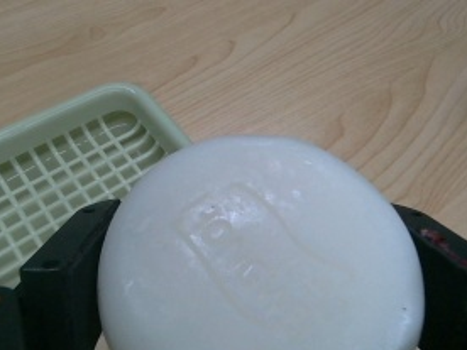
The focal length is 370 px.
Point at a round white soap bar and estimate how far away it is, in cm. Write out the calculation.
Location: (261, 291)
Endpoints: (100, 271), (418, 271)
Span in pixels = 418 - 100 = 318 px
True span ≈ 6.1 cm
Depth = focal length * true span / span in pixels = 370 * 6.1 / 318 = 7.1 cm
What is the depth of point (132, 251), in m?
0.071
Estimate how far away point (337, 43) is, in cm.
28.0
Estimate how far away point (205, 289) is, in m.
0.066
